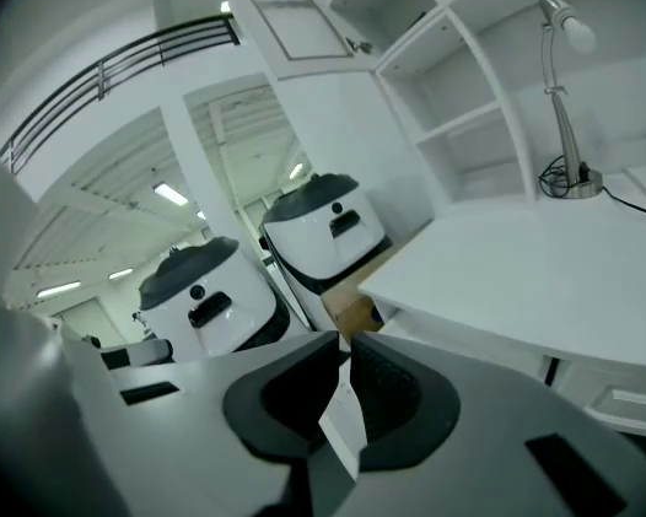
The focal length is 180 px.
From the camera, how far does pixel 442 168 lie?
1.610ft

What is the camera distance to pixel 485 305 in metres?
0.190

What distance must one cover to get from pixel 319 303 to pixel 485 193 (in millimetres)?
801

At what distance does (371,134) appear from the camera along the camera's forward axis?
2.630ft

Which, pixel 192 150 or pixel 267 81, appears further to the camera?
pixel 267 81

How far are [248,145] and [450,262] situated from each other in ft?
12.047

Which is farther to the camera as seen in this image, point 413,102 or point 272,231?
point 272,231

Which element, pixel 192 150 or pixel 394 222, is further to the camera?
pixel 192 150

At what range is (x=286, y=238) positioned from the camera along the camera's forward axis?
0.813 metres

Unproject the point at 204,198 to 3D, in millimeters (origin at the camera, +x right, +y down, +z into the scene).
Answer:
(-901, -434, 1249)

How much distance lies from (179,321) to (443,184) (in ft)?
3.351

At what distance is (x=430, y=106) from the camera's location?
0.455m

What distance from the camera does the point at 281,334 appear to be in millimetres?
772

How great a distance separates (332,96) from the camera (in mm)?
846

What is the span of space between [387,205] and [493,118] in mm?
704

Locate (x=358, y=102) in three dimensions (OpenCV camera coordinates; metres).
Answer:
(0.159, -0.786, 0.740)

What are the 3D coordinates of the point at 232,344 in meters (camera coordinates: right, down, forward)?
(-0.346, 0.328, 0.656)

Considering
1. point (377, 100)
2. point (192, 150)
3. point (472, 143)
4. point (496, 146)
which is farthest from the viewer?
point (192, 150)

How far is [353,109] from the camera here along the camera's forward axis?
2.602ft

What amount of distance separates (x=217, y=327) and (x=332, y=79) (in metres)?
1.321

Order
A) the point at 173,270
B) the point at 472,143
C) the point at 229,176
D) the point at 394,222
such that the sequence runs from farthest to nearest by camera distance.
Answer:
the point at 229,176
the point at 394,222
the point at 173,270
the point at 472,143

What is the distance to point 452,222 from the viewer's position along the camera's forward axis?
43.5 centimetres

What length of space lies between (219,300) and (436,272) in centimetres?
70.6
